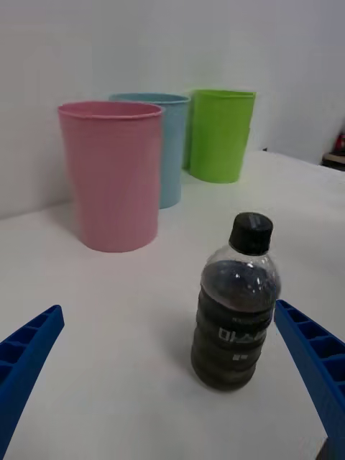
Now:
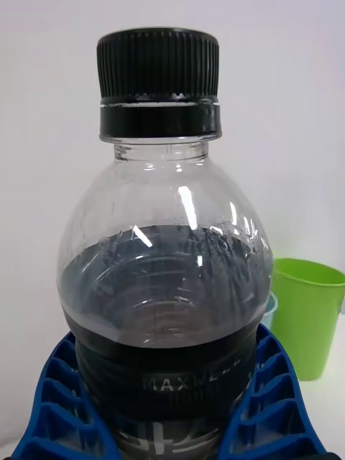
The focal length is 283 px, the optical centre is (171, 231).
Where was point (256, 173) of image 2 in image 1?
out of view
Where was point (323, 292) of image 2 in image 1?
[235, 105]
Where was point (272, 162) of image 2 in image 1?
out of view
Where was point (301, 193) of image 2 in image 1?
[223, 20]
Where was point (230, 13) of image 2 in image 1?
out of view
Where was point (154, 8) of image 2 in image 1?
out of view
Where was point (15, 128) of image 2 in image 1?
out of view
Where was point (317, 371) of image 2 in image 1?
[235, 176]
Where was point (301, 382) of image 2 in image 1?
[223, 184]
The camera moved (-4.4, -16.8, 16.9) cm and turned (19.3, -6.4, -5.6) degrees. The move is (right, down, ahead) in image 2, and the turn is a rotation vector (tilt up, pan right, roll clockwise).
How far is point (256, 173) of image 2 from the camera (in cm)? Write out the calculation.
Same point in image 1: out of view, so can't triangulate
Depth by eye ≈ 55.7 cm
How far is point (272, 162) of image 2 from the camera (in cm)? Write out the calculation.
Same point in image 1: out of view, so can't triangulate
Depth by eye ≈ 57.3 cm
